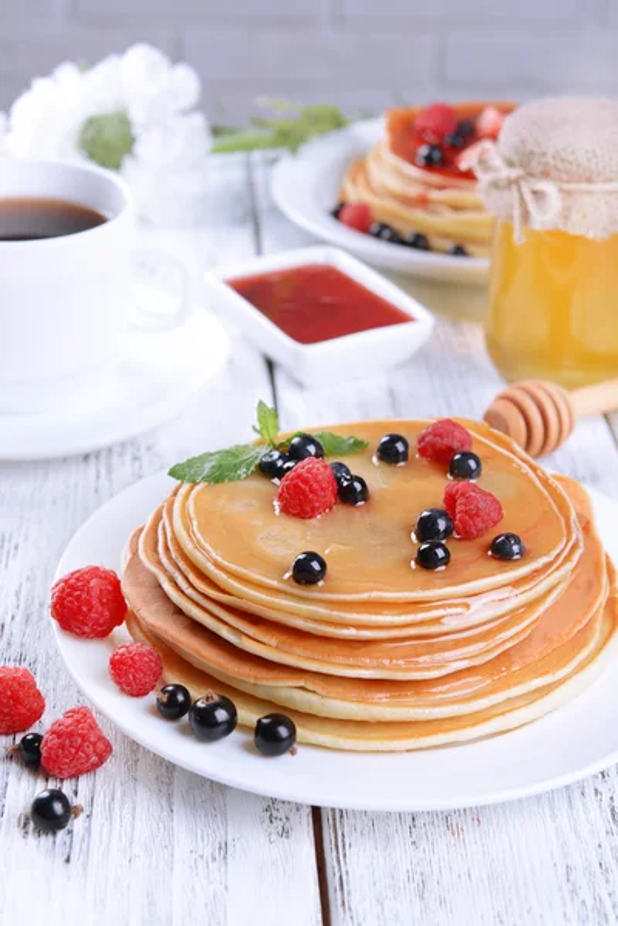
distance from camera to the point at 149,352 - 0.744 m
measured depth of the mint leaf @ 220,465 - 0.607 m
distance the raspberry @ 88,602 to the pancake @ 407,698 - 0.104 m
line length the white square bowl @ 334,349 to the mint leaf @ 220,465 - 0.144 m
distance from camera to the pancake @ 407,698 - 0.541 m
the raspberry @ 88,602 depth estimate - 0.570 m
the white square bowl distance from lens - 0.738 m
